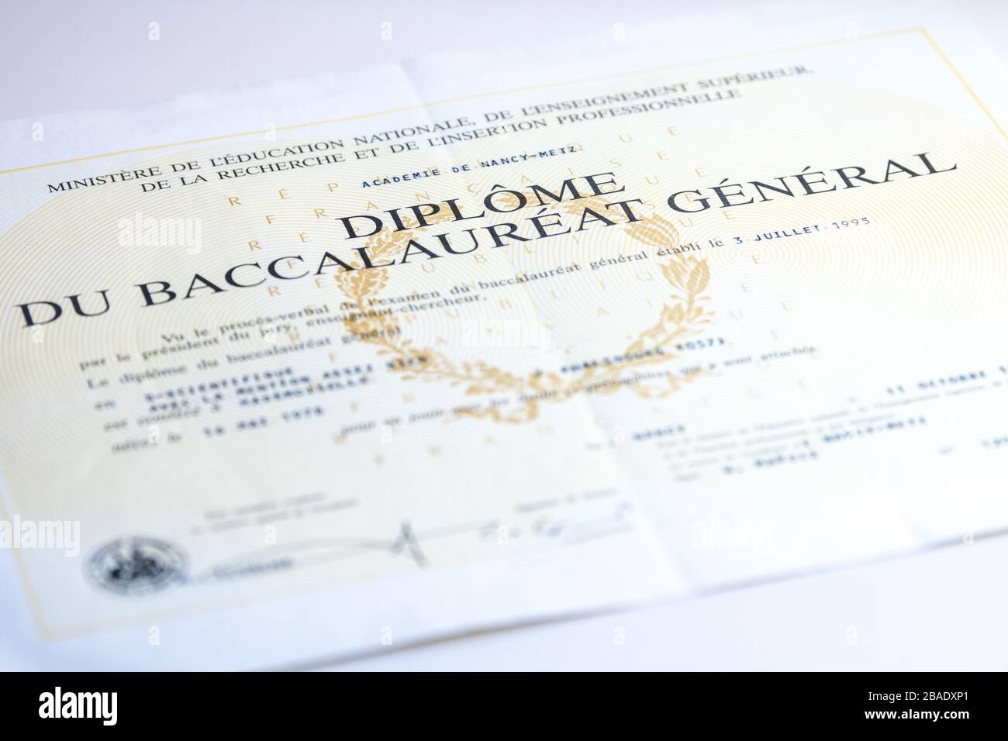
Give me the depth of the embossed circular seal. I need it in cm. Answer in JSON.
=> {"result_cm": 35.1}
What's the camera depth reading for pixel 29,19 in cm? Answer in JSON.
=> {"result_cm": 48.7}
Need depth of pixel 818,347 from the camera. I need it in cm. Answer in JSON.
=> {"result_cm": 38.8}
How far does the camera sit from pixel 972,234 in cm? Answer in JSON.
=> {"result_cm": 41.6}
Checking: how far is pixel 77,487 from my camera right now in cm? Answer in JSON.
=> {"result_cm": 36.3}
Estimate, in the real 3D scene, the distance from the embossed circular seal located at 137,566 to pixel 972,234. I need it in cm. Answer in JSON.
=> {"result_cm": 23.4}
how far is pixel 818,347 from pixel 77,487 in real life
I need it in cm. Answer in JSON.
=> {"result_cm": 18.4}
